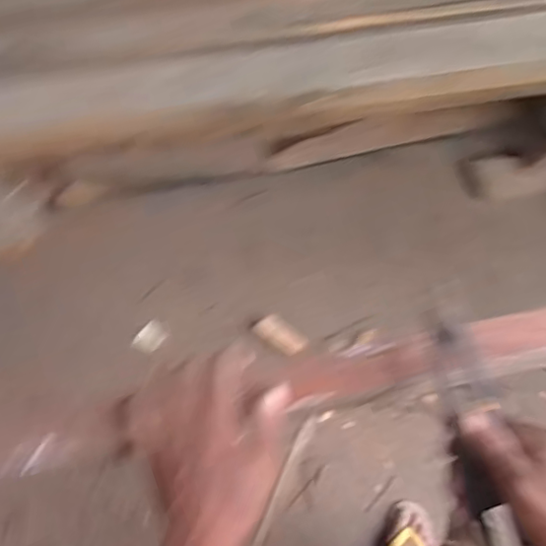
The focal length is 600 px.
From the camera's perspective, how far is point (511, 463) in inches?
16.94

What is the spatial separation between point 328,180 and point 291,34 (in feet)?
3.198

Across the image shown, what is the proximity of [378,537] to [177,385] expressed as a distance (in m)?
0.920

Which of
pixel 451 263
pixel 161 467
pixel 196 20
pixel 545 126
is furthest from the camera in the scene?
pixel 451 263

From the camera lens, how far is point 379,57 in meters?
0.657

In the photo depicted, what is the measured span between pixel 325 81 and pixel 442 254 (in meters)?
1.015

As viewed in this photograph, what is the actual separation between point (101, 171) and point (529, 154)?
1.070m

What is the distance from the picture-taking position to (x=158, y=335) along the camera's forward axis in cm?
132.8

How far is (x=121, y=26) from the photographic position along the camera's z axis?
66.8 centimetres

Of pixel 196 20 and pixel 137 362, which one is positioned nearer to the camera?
pixel 196 20

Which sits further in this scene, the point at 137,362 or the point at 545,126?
the point at 137,362

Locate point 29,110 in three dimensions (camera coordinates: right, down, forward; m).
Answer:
(-0.271, -0.180, 0.663)

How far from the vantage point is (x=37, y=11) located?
643 mm

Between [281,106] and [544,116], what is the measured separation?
3.245ft

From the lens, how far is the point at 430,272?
1.593 m

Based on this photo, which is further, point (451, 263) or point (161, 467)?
point (451, 263)

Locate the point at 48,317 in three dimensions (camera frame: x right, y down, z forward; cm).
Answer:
(-56.8, 11.4, 149.7)

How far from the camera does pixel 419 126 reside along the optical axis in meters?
1.548

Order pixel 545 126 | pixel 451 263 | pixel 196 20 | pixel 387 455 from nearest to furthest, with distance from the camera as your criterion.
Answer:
pixel 196 20
pixel 387 455
pixel 545 126
pixel 451 263

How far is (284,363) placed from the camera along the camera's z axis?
132.3 centimetres

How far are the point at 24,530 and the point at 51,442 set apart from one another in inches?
33.27

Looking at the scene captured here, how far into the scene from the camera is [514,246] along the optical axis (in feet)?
4.964

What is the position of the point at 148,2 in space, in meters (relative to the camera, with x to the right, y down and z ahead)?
(-0.138, -0.298, 0.665)
